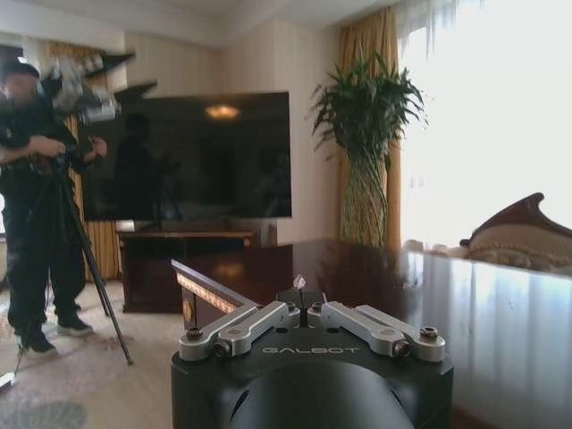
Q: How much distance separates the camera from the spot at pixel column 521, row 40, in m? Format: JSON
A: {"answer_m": 2.11}
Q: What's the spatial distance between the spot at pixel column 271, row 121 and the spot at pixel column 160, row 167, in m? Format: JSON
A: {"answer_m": 0.88}
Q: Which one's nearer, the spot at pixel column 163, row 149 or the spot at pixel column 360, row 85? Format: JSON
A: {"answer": "spot at pixel column 360, row 85"}
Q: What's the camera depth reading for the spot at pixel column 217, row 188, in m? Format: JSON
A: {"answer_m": 2.59}
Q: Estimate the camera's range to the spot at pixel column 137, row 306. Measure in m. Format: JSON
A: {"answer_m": 2.63}
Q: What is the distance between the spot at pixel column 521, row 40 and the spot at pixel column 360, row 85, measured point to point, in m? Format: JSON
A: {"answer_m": 1.06}
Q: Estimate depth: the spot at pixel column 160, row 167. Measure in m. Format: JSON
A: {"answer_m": 2.56}
